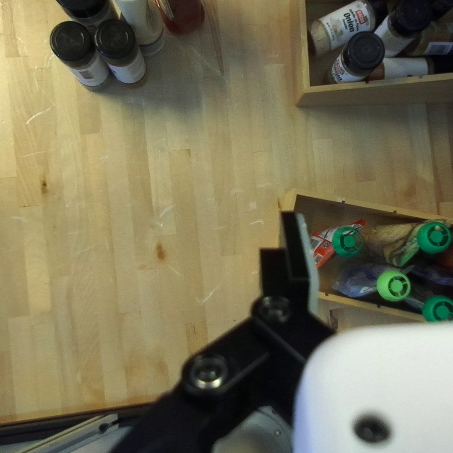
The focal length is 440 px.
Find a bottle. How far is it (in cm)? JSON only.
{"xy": [70, 41], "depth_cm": 47.8}
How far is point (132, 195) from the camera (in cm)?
58.8
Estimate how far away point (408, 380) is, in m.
0.079
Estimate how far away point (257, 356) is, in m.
0.107
